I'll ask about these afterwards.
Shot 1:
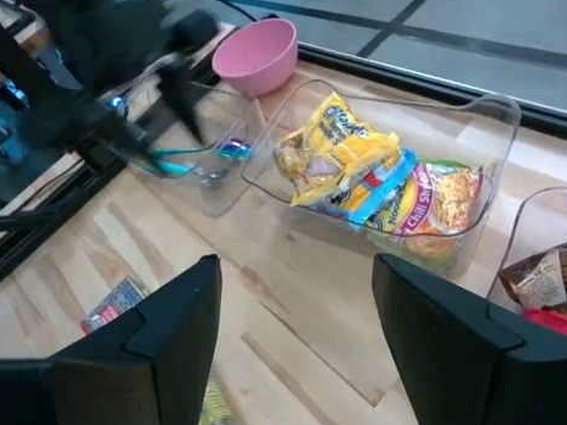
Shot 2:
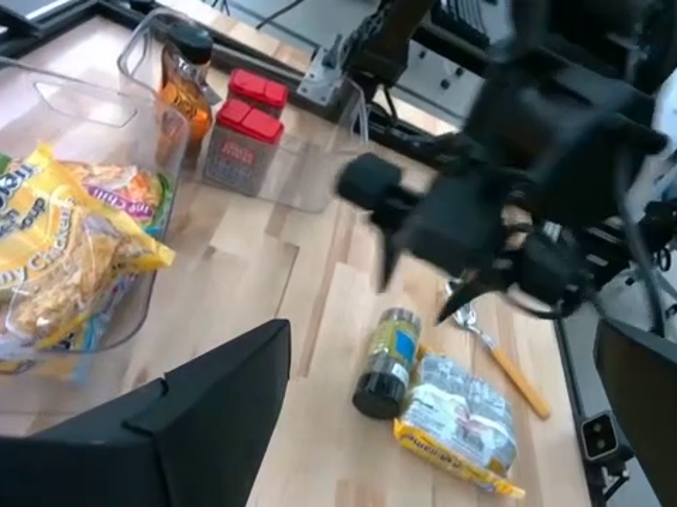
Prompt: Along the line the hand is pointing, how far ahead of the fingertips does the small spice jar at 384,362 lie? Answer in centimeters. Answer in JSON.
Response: {"answer_cm": 26.2}

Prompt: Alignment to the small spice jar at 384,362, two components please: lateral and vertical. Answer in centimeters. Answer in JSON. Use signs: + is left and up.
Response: {"left_cm": 3.1, "up_cm": -17.6}

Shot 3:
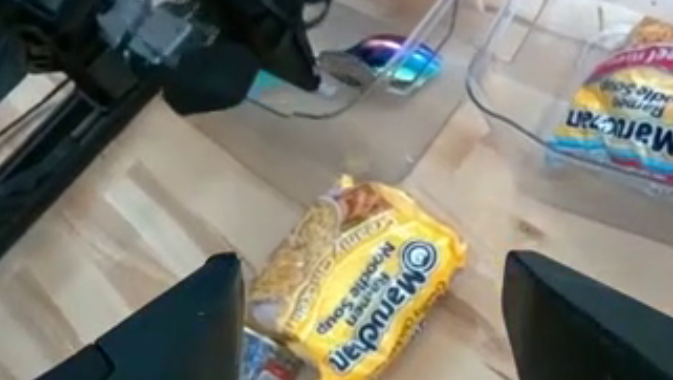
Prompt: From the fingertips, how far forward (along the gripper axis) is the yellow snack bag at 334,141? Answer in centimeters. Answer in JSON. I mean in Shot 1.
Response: {"answer_cm": 32.9}

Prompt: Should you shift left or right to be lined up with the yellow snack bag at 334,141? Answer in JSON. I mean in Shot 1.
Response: {"answer": "right"}

